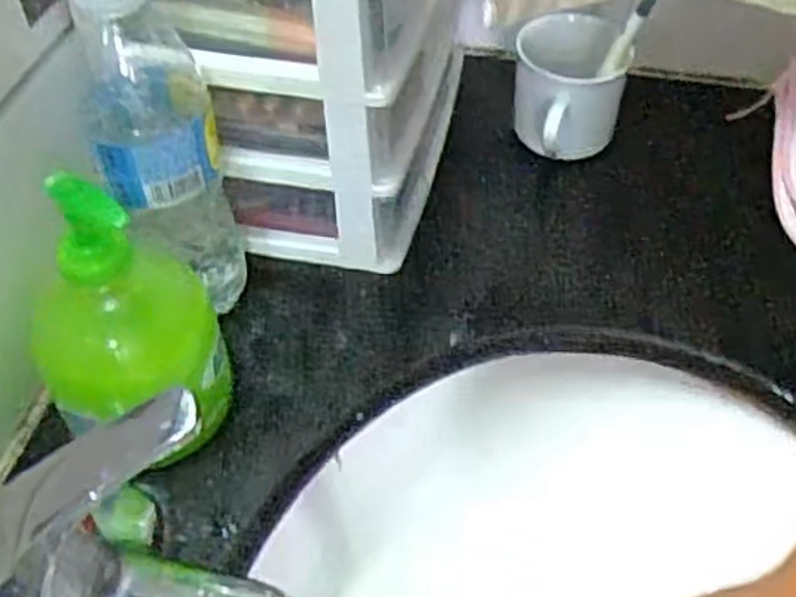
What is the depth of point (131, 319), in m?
0.366
